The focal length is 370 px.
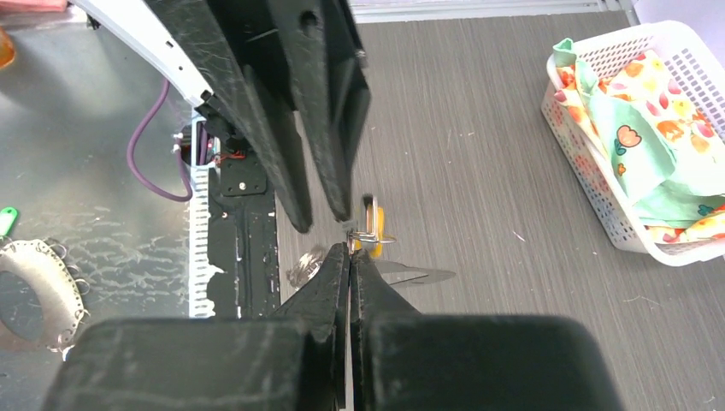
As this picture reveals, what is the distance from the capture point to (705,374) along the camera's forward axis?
535 millimetres

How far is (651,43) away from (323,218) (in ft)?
1.998

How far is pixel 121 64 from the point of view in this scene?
0.627 metres

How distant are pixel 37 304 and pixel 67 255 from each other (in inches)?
2.87

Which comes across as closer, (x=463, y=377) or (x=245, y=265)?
(x=463, y=377)

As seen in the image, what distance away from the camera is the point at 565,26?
70.6 centimetres

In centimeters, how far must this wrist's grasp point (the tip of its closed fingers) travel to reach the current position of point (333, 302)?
6.1

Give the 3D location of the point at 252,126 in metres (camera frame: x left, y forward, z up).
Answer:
(0.044, 0.155, 0.035)

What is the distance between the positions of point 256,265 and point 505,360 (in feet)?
1.772

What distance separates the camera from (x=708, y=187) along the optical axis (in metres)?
0.484

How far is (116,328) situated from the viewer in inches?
1.35

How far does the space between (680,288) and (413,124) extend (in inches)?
19.35

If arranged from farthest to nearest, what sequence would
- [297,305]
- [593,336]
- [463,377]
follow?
[593,336], [297,305], [463,377]

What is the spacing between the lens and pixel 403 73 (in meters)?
0.654

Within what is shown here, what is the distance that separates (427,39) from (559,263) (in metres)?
0.449

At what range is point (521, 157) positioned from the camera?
61.9 cm

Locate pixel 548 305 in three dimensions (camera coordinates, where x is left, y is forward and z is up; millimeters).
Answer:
(-285, 551, -142)

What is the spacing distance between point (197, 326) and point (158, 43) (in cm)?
47.1

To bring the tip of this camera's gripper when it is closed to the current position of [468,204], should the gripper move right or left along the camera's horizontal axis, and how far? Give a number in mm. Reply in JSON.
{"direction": "right", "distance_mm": 178}

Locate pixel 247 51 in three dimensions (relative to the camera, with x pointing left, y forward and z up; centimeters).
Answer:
(4.8, 15.9, 6.8)

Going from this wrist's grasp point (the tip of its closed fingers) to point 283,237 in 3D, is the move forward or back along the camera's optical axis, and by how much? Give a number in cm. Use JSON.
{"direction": "forward", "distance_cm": 40.9}

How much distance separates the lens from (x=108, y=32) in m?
0.643

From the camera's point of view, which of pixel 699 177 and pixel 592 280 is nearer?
pixel 699 177

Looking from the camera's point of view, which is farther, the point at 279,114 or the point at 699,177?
the point at 699,177

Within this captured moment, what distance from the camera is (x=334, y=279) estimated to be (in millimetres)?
105

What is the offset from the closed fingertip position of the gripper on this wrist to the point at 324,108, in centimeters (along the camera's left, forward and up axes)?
(1.1, 0.2, 6.0)

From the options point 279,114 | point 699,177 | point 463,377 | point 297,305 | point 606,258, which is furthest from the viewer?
point 606,258
